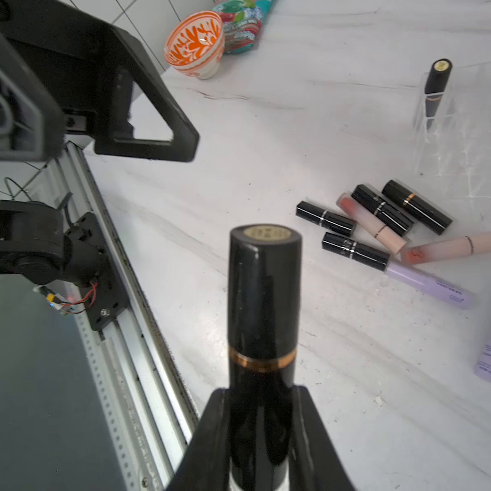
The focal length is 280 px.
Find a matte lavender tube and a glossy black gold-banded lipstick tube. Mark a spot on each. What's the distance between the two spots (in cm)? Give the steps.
Matte lavender tube: pixel (489, 365), depth ≈ 26.3 cm
Glossy black gold-banded lipstick tube: pixel (269, 352), depth ≈ 7.3 cm
Gap in the image plane ≈ 23.3 cm
Depth gap = 26.3 − 7.3 = 19.0 cm
Total distance = √(gap in the image plane² + depth gap²) = √(23.3² + 19.0²) = 30.1 cm
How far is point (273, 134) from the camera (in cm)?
43.0
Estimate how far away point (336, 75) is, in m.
0.426
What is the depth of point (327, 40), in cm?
45.3
